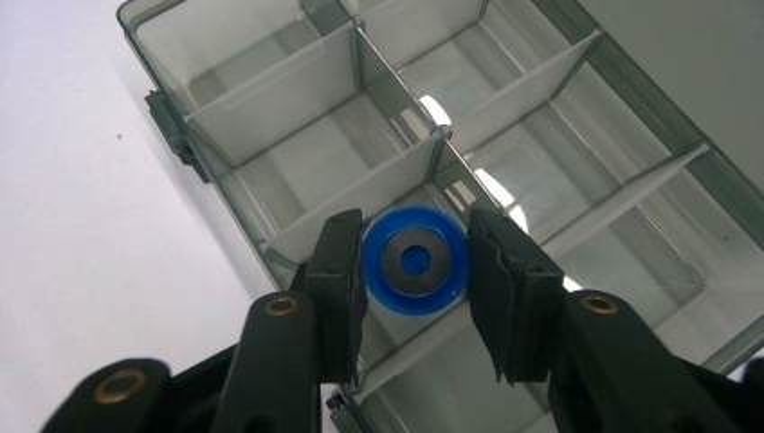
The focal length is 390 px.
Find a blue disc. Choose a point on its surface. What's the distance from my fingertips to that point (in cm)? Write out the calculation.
Where the fingertips would meet: pixel (412, 239), depth ≈ 11.2 cm
Blue disc: pixel (409, 219), depth ≈ 9.1 cm
Forward = object depth - fingertip depth = 9.1 - 11.2 = -2.1 cm
Right of the fingertips ≈ -0.2 cm
Down from the fingertips ≈ -0.6 cm
Distance = sqrt(forward^2 + right^2 + down^2) = sqrt((-2.1)^2 + (-0.2)^2 + (-0.6)^2) = 2.2 cm
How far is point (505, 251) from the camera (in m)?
0.075
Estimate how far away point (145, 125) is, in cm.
16.6
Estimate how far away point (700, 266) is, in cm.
15.1
